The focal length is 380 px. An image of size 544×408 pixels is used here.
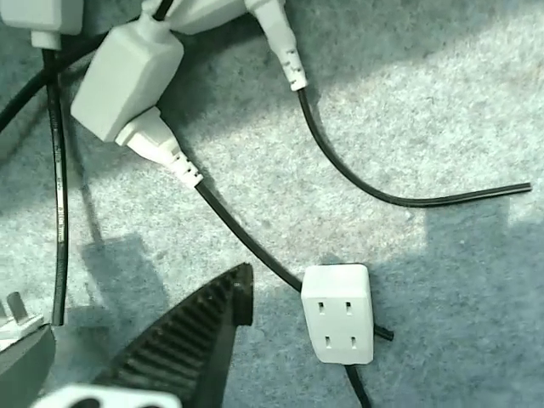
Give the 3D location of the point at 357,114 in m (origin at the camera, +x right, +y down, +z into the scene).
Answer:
(0.034, -0.040, 0.171)

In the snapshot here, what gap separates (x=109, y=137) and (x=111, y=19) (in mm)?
57

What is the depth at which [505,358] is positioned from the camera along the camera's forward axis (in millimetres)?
197

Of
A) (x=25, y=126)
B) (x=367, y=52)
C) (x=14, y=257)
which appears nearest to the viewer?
(x=367, y=52)

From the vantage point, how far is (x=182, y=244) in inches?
7.66

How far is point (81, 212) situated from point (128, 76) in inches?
3.45

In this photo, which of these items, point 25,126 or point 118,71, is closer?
point 118,71

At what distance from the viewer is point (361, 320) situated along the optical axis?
0.573ft

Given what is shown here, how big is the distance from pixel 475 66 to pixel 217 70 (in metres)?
0.110

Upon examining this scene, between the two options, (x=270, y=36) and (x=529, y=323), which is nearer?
(x=270, y=36)

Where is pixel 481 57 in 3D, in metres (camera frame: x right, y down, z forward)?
(0.084, -0.062, 0.160)

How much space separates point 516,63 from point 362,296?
11.8 cm

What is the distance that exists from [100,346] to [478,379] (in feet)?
0.674

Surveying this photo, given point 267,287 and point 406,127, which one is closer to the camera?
point 406,127

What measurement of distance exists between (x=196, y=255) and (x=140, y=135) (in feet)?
0.221

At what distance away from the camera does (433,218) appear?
7.11 inches

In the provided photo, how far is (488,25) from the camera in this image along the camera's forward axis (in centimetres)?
15.6

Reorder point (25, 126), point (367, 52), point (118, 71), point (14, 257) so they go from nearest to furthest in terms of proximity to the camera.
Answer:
1. point (118, 71)
2. point (367, 52)
3. point (25, 126)
4. point (14, 257)

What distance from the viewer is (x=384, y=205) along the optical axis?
0.181m

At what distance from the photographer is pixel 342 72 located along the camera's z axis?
0.548 ft

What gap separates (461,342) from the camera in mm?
197

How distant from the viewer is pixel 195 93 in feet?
0.572

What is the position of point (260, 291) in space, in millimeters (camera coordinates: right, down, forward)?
(-11, 45, 199)
